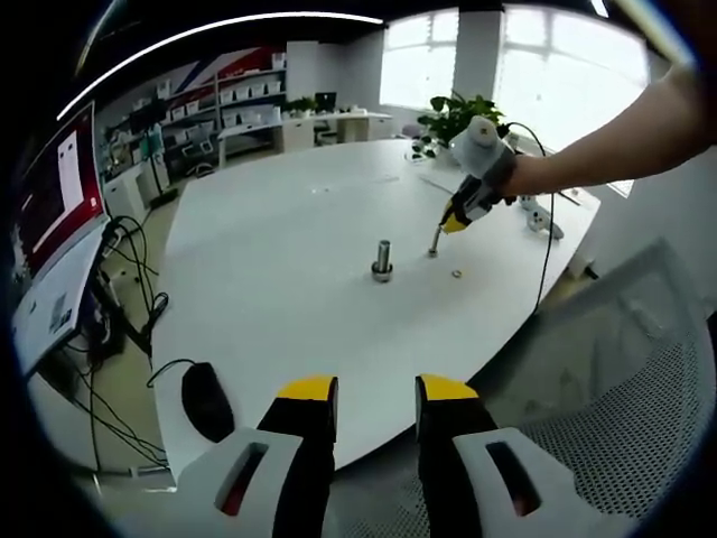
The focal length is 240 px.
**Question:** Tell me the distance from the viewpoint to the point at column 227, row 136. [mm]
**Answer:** 2211 millimeters

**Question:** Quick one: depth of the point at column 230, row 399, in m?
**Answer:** 0.226 meters

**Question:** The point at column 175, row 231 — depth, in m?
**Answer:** 0.499 meters

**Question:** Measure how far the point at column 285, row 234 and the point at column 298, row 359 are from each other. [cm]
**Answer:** 29.5 centimeters

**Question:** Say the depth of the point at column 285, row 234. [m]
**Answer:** 0.483 meters

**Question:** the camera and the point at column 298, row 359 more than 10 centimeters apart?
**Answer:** Yes

